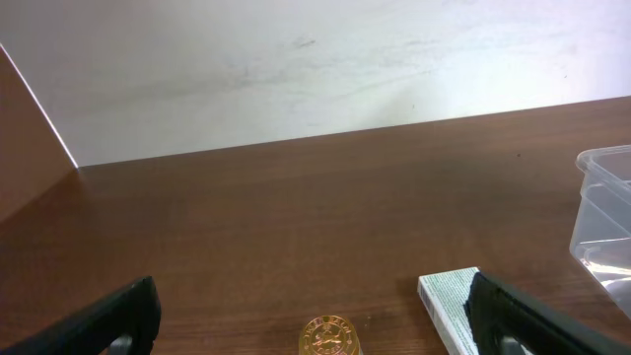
- Let me know the depth of the container at pixel x=601, y=237. Measure in centimeters. Leave out the unit.
= 25.4
- Quick one: lateral offset from the jaws to the container at pixel x=601, y=237 (centimeters)? Leave out the unit. Use signs: + is right.
= +23.0
